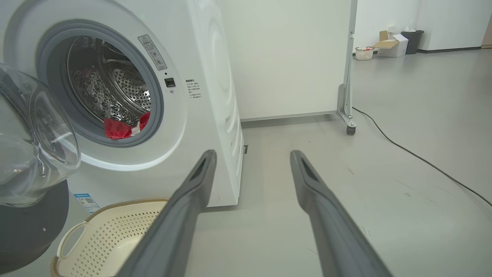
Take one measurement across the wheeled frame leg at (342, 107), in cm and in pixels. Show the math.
Real size ~ 24.1 cm
Opposite edges: (338, 89), (350, 135)
Size in the image = sqrt((350 - 338)**2 + (135 - 89)**2) = 48 px
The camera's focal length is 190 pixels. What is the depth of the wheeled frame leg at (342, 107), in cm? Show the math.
Distance = focal length * real size / size in the image = 190 * 24.1 / 48 = 95.4 cm
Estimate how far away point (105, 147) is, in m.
0.526
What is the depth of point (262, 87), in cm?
97.4
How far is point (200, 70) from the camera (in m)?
0.393
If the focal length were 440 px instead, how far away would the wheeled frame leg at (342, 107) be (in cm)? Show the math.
Distance = focal length * real size / size in the image = 440 * 24.1 / 48 = 220.9 cm
